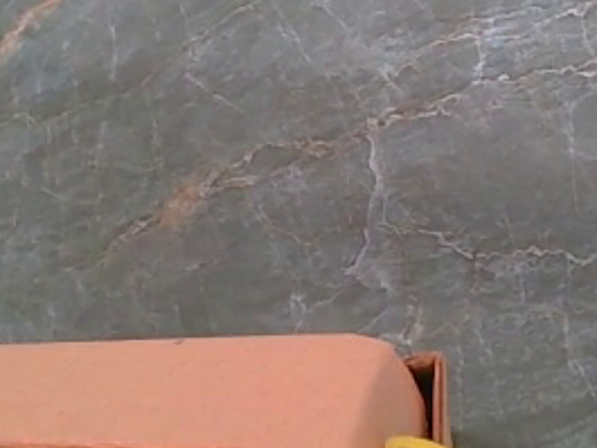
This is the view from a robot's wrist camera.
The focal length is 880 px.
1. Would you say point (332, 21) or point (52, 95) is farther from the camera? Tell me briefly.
Point (52, 95) is more distant.
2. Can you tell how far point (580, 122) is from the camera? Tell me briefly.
21.7 cm, roughly.
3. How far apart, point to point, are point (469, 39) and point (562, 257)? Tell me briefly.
Straight line: 7.0 cm.
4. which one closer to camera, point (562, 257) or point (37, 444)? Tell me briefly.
Point (37, 444) is closest.
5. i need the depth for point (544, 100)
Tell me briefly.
22.4 cm or so.
